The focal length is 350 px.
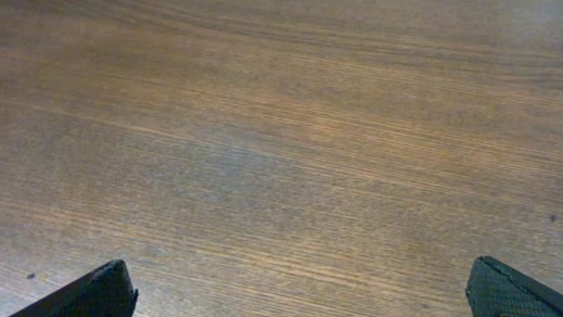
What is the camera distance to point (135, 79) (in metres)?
0.29

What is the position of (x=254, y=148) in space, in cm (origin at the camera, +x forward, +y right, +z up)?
(25.4, -1.9, 0.7)

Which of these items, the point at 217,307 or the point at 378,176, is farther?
the point at 378,176

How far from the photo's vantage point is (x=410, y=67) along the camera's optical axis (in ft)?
0.89

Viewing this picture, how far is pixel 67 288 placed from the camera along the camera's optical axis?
0.08 metres

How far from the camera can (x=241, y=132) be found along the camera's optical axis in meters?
0.26

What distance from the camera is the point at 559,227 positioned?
0.672ft

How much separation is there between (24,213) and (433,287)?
27.1 cm

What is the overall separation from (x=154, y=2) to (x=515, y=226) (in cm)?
34.8

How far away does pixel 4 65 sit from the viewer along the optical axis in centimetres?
31.8

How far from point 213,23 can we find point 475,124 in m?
0.23

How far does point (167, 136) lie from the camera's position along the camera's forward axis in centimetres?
26.7

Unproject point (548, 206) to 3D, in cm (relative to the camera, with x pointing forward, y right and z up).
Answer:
(21.1, 16.9, -3.1)

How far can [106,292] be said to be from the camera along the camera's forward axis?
0.09 metres

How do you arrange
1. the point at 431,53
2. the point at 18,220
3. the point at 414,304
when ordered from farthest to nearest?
1. the point at 431,53
2. the point at 18,220
3. the point at 414,304

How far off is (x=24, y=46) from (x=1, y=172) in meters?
0.13

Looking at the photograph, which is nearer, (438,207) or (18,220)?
(438,207)

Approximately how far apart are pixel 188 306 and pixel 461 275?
0.16m

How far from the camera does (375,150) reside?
24.2 centimetres

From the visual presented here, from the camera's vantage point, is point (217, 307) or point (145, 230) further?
point (145, 230)

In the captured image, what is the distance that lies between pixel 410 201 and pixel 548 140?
109mm

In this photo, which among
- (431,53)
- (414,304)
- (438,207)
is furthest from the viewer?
(431,53)

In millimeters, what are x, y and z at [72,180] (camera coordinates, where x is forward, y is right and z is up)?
(259, -148, -16)
